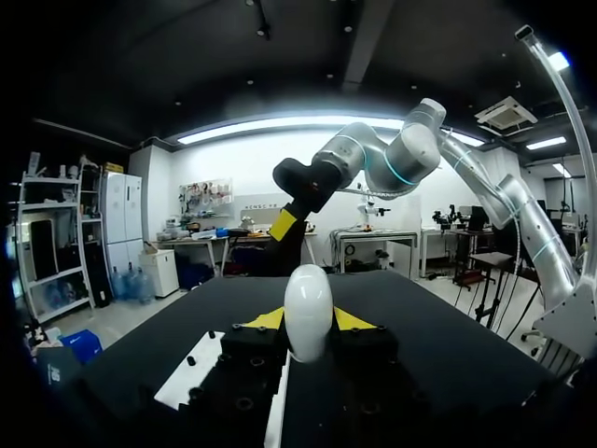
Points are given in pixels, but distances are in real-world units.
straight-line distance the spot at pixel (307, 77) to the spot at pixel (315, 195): 3.10 metres
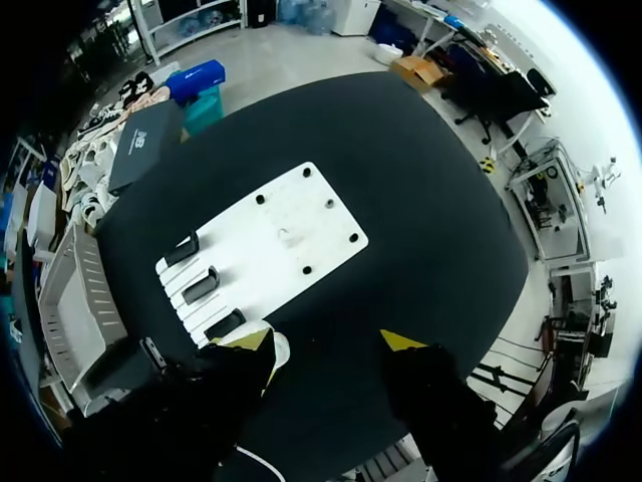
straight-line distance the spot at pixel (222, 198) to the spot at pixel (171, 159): 0.15 metres
